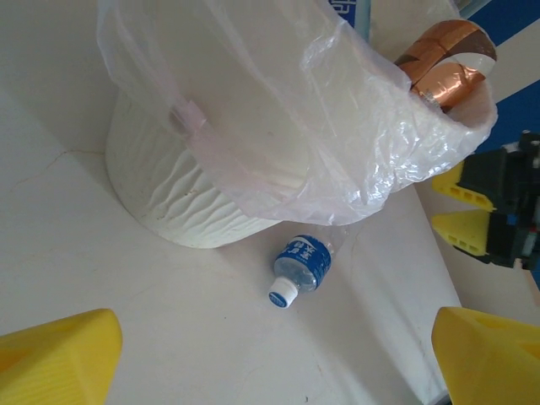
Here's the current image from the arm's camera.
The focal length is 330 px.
the bottle located at (303, 263) forward distance from tips along the gripper's pointing direction = 26.0 centimetres
the ribbed white bin located at (186, 194) forward distance from tips along the gripper's pointing direction = 18.4 centimetres
the ribbed white bin located at (186, 194) left or right of hand = Left
